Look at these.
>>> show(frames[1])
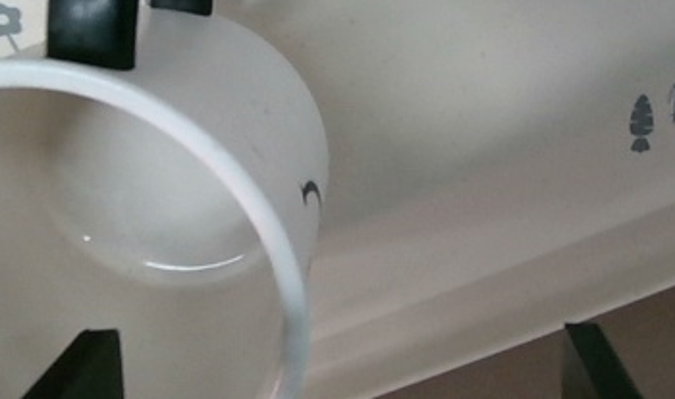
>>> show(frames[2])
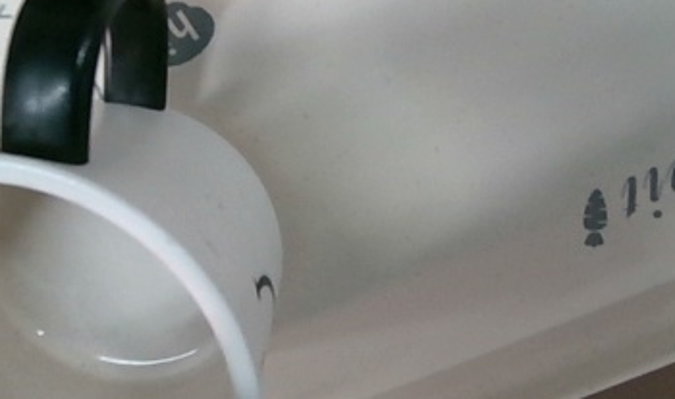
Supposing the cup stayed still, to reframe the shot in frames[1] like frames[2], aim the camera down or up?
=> up
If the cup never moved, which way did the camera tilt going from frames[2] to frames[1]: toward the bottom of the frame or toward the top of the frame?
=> toward the bottom of the frame
